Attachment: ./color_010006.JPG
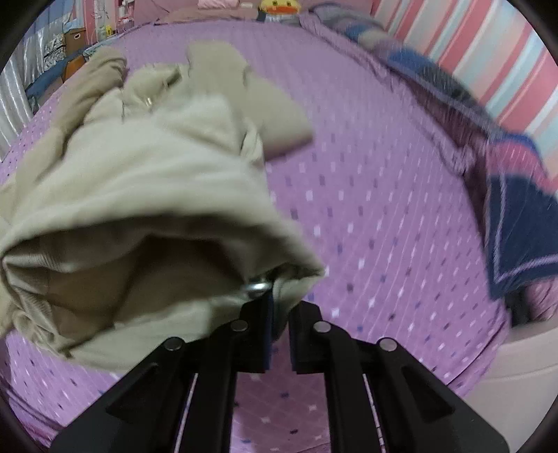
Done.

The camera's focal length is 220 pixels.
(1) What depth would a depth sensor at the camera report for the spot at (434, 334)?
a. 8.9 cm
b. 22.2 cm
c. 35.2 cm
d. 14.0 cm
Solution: b.
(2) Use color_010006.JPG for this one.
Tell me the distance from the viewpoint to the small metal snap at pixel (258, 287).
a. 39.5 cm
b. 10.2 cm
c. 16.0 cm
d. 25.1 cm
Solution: b.
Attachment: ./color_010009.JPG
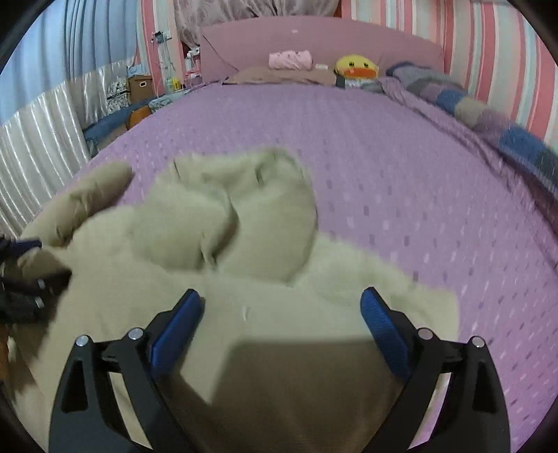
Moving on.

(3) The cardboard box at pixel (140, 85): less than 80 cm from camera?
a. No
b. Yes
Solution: a.
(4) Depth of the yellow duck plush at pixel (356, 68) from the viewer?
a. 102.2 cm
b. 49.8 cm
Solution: a.
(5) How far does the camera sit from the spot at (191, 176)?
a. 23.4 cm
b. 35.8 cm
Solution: a.
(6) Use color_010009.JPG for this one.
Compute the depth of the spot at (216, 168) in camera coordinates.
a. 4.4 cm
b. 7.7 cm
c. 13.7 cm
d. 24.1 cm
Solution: d.
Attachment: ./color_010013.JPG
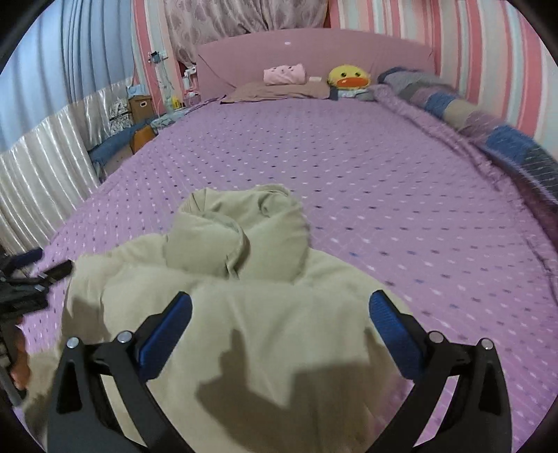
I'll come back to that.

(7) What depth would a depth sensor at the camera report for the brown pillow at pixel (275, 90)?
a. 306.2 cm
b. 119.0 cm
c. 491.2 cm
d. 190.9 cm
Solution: b.
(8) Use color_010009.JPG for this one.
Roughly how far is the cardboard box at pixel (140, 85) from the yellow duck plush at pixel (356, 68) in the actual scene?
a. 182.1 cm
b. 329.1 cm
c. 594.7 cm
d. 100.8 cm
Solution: a.
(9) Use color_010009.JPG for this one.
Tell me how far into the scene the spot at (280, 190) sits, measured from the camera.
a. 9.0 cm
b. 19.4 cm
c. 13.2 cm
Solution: b.
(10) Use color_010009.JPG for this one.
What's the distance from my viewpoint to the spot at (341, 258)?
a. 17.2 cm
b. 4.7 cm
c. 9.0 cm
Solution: a.
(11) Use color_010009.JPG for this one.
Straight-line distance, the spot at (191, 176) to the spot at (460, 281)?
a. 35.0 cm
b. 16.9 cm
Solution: a.
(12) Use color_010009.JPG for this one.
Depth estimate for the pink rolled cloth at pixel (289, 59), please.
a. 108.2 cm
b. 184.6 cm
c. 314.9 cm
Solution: a.
